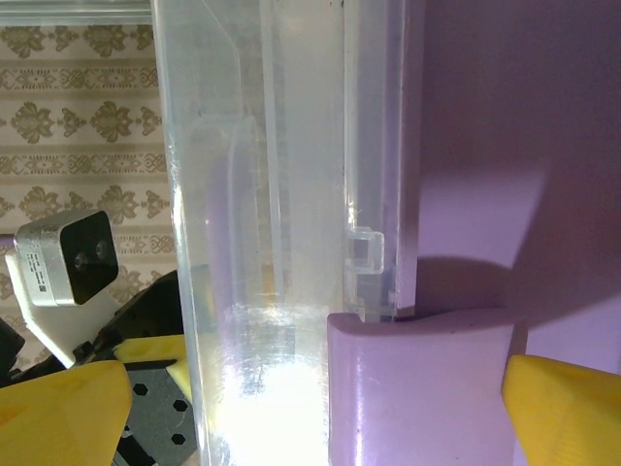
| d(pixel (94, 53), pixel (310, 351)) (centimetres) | 72 |
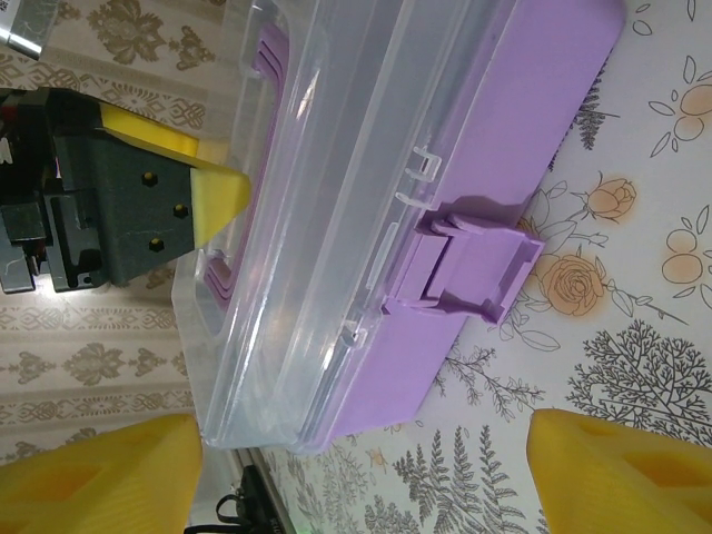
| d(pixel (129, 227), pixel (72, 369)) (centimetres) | 52 |
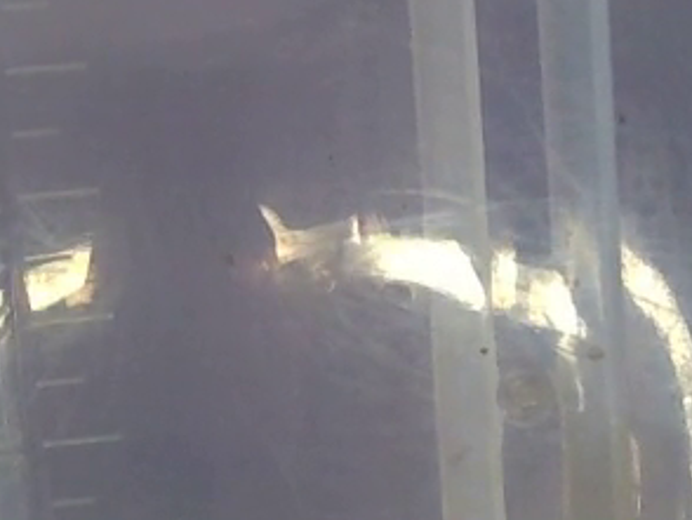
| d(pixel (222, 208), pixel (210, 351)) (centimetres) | 3 |
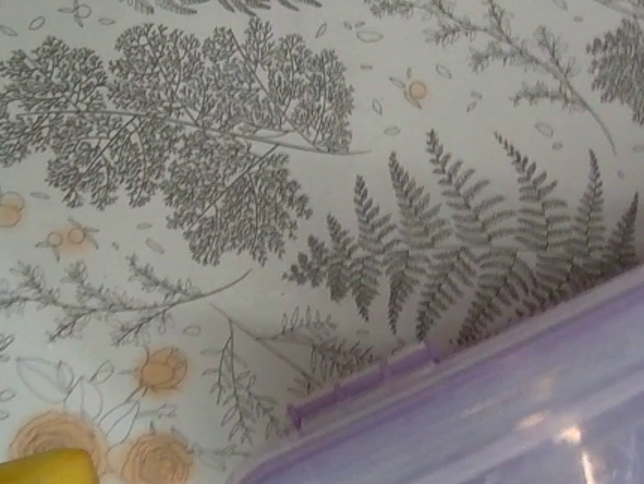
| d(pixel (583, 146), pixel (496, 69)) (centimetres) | 5 |
